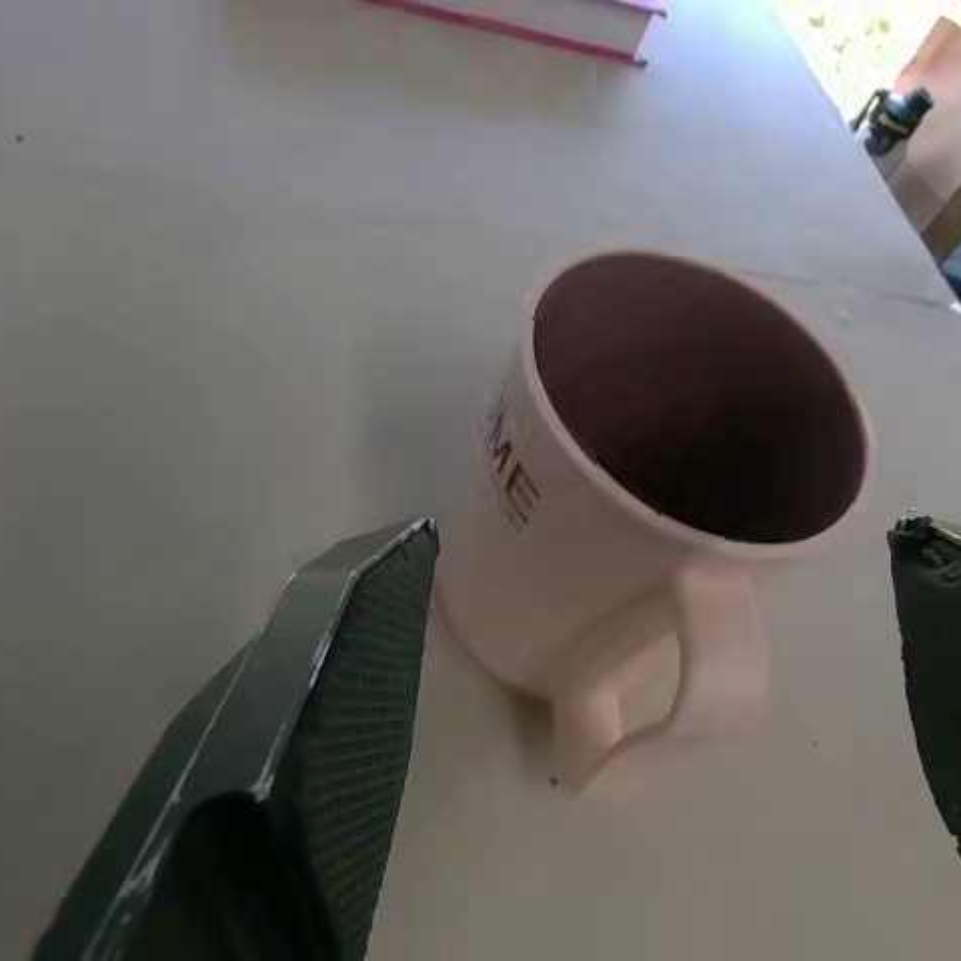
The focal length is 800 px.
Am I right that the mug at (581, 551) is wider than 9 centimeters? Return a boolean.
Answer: false
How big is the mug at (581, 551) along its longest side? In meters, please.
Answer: 0.125 meters
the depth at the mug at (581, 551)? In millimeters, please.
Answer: 158 millimeters
